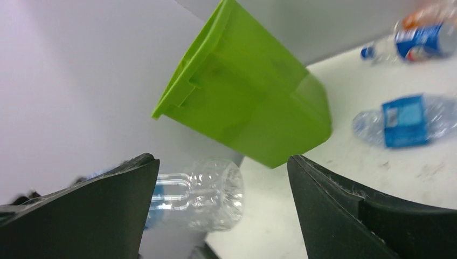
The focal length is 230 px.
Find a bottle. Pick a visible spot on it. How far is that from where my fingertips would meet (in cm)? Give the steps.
Where the fingertips would meet: pixel (222, 158), depth ~ 14.9 cm
Bottle: pixel (424, 43), depth ~ 43.1 cm
Forward = object depth - fingertip depth = 43.1 - 14.9 = 28.2 cm
Right of the fingertips ~ 37.2 cm
Down from the fingertips ~ -17.8 cm
Total distance = sqrt(forward**2 + right**2 + down**2) = sqrt(28.2**2 + 37.2**2 + (-17.8)**2) = 50.0 cm
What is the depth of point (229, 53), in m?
0.443
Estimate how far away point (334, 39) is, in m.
0.680
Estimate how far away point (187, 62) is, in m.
0.750
